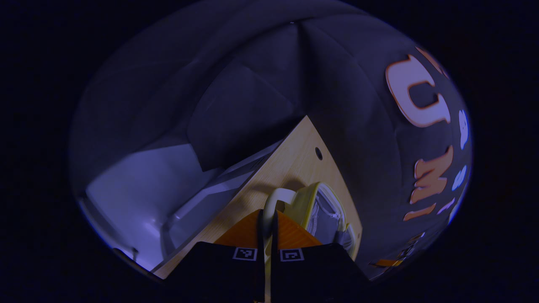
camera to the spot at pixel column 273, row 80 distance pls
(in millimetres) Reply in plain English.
514 mm.
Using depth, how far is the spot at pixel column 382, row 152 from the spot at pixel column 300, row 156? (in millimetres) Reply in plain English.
Around 459 mm, point to point.
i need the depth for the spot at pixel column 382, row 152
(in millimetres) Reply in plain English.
The camera is 475 mm from the spot at pixel column 382, row 152.
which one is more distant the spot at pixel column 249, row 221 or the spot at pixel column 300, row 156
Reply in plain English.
It would be the spot at pixel column 300, row 156.
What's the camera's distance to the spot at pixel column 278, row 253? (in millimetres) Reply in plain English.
64 mm from the camera.
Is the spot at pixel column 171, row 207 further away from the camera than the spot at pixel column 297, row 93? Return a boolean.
True
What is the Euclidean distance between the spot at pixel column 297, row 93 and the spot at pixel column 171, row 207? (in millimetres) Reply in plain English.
I'd say 1131 mm.
